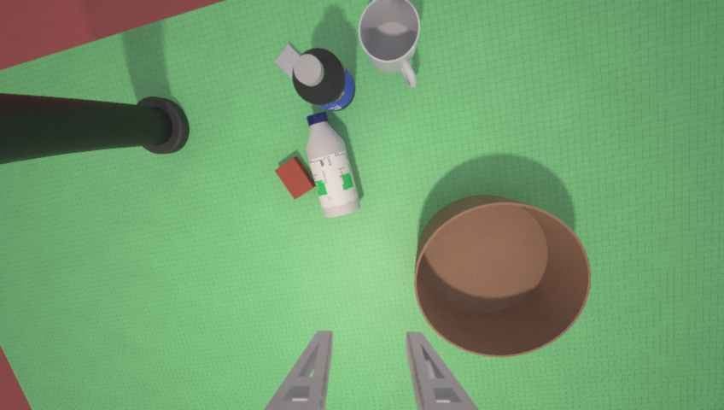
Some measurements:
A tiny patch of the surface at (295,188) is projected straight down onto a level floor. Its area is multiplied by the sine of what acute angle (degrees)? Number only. 90
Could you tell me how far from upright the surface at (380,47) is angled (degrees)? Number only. 90
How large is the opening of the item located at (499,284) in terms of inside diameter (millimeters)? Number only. 211
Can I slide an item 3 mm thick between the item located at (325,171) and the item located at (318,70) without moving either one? Yep
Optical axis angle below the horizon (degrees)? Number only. 76
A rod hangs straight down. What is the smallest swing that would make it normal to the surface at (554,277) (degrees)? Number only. 85
